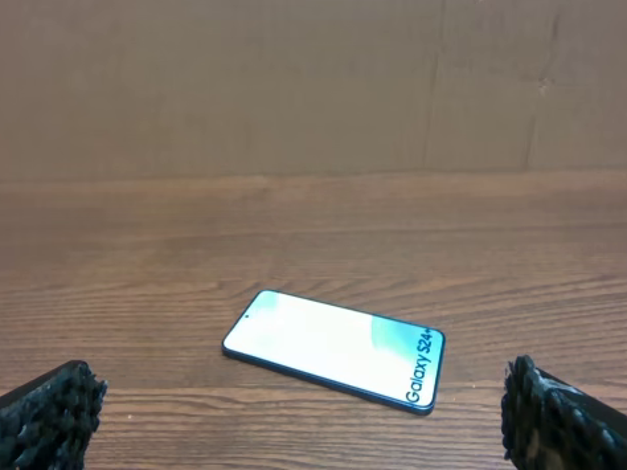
if the hand moves 38 cm straight ahead, does it still fall short of the phone
[A] Yes
[B] No
-> [B] No
By how much, and which way, is the phone off to the side of the gripper?
[A] right: 4.1 cm
[B] left: 4.1 cm
-> [A] right: 4.1 cm
